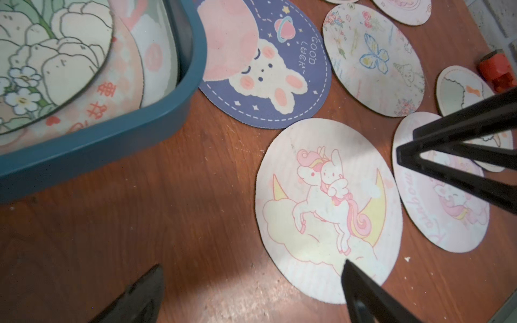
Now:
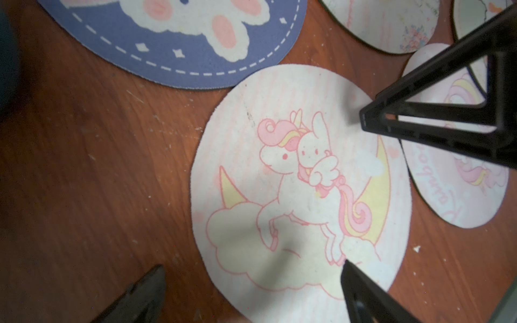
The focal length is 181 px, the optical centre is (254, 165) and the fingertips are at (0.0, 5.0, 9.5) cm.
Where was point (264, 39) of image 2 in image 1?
[303, 102]
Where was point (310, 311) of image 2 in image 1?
[324, 281]
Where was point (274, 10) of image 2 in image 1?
[310, 86]
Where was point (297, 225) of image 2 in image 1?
[318, 220]
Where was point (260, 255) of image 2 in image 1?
[293, 234]
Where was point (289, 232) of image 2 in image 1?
[313, 224]
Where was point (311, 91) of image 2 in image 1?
[332, 136]
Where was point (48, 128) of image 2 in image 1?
[188, 141]
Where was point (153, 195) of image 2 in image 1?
[234, 185]
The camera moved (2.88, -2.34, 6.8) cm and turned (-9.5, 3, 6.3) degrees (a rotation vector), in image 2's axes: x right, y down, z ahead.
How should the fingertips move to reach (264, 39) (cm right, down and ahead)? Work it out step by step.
Same point in image 1: (303, 102)
Lens distortion: small
Corrected for the turn = (303, 102) rotated by (9.5, -3, -6.3) degrees = (287, 62)
Parallax in x = 287 - 264 = 23 px
Pixels from centre = 287 - 254 = 33 px
Depth = (focal length · move right - pixels from centre · move ahead) / parallax = (181 · 2.88 - 33 · 6.8) / 23 = (521.28 - 224.4) / 23 = 296.88 / 23 = 12.9 cm
Right of the camera ≈ 0.7 cm
Down from the camera ≈ -8.4 cm
From the fingertips = (right, down, depth) - fingertips = (0.7, -8.4, 12.9) - (0.0, 5.0, 9.5) = (0.7, -13.4, 3.4) cm
Between the fingers? no
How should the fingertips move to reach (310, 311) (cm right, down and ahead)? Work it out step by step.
Same point in image 1: (324, 281)
Lens distortion: small
Corrected for the turn = (324, 281) rotated by (9.5, -3, -6.3) degrees = (318, 234)
Parallax in y = 234 - 311 = -77 px
Pixels from centre = 234 - 165 = 69 px
Depth = (focal length · move down - pixels from centre · move ahead) / parallax = (181 · (-2.34) - 69 · 6.8) / (-77) = (-423.54 - 469.2) / (-77) = -892.74 / (-77) = 11.6 cm
Right of the camera ≈ 3.6 cm
Down from the camera ≈ 8.7 cm
From the fingertips = (right, down, depth) - fingertips = (3.6, 8.7, 11.6) - (0.0, 5.0, 9.5) = (3.6, 3.7, 2.1) cm
Between the fingers? no
